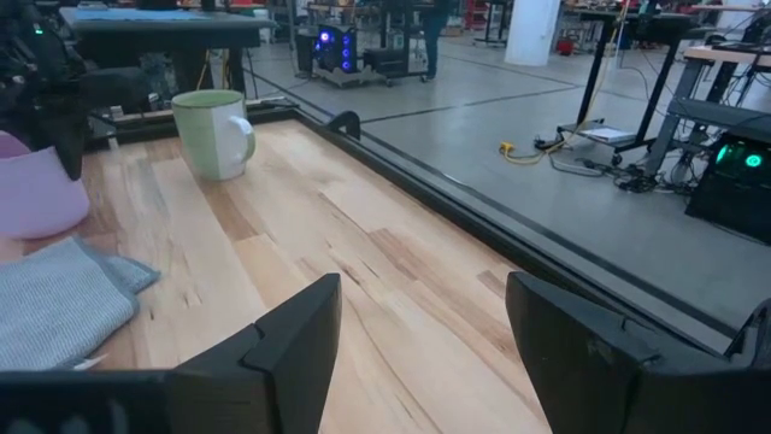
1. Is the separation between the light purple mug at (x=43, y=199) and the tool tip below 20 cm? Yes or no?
No
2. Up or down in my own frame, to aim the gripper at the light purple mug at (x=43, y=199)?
Down
